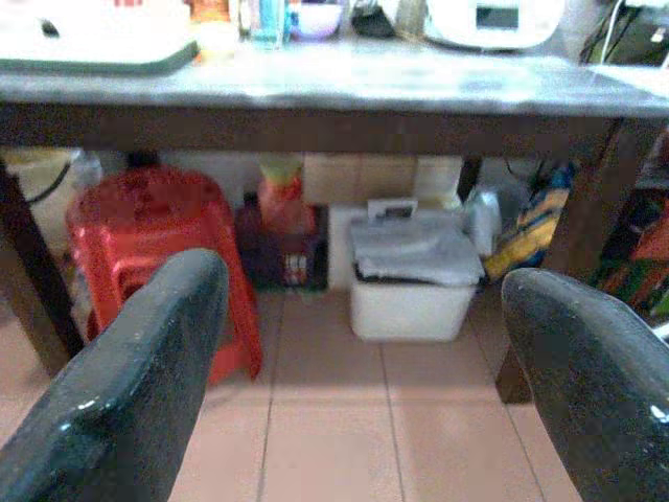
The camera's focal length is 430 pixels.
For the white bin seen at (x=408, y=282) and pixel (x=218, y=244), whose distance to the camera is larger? the white bin seen at (x=408, y=282)
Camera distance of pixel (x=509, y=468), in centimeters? 87.8 cm
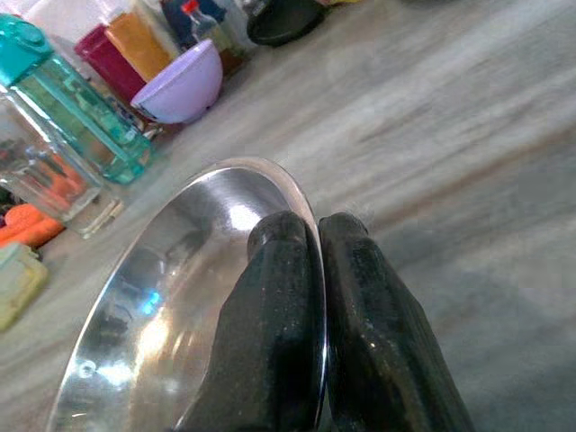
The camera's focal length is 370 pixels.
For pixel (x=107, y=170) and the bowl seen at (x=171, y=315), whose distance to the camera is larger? pixel (x=107, y=170)
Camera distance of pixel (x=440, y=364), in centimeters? 6.0 cm
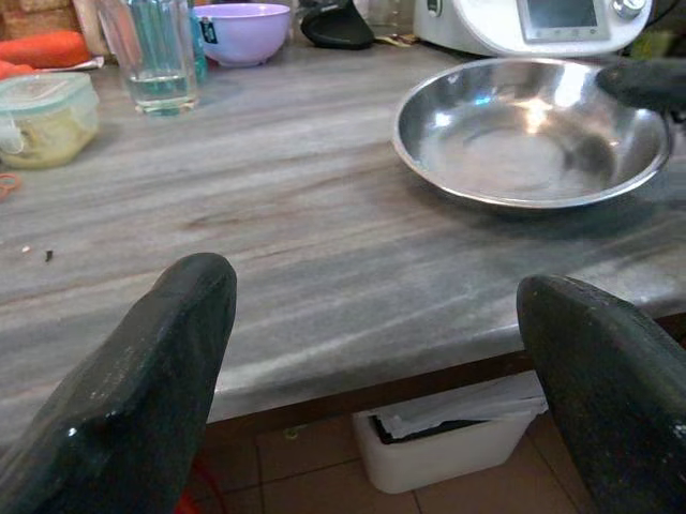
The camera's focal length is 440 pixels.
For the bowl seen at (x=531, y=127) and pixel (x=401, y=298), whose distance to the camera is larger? the bowl seen at (x=531, y=127)
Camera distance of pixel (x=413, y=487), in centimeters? 82.1 cm
